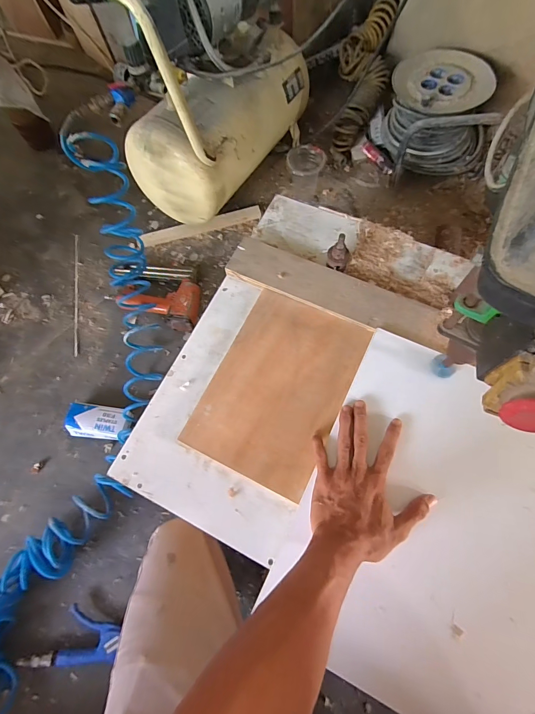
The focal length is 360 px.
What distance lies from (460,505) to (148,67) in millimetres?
819

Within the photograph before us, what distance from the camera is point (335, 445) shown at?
0.47m

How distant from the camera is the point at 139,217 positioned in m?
0.92

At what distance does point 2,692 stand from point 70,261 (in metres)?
0.85

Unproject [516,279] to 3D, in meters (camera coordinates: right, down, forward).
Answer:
(0.149, -0.046, 0.215)

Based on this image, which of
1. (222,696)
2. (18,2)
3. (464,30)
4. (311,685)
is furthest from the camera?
(18,2)

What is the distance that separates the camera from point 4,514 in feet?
2.34

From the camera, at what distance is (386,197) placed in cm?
93.7

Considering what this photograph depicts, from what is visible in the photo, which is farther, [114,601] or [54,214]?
[54,214]

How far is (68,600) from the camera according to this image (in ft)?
2.13

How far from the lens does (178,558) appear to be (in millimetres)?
523

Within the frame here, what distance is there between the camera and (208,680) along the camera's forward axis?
24.2 centimetres

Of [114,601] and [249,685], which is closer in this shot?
[249,685]

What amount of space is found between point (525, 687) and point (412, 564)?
149 millimetres

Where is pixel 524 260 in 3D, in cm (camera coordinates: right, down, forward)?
(15.1, -5.7, 21.1)

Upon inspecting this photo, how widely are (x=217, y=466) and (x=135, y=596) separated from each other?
0.22 m

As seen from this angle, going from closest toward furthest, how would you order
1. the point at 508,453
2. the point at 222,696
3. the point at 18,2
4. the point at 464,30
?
the point at 222,696
the point at 508,453
the point at 464,30
the point at 18,2

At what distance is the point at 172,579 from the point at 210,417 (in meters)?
0.23

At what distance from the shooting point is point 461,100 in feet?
2.60

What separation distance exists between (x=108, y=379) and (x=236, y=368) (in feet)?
1.32

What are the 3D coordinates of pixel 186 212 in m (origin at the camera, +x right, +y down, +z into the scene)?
(-0.182, -0.321, 0.802)

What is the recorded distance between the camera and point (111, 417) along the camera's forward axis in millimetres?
741

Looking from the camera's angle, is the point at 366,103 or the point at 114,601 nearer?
the point at 114,601
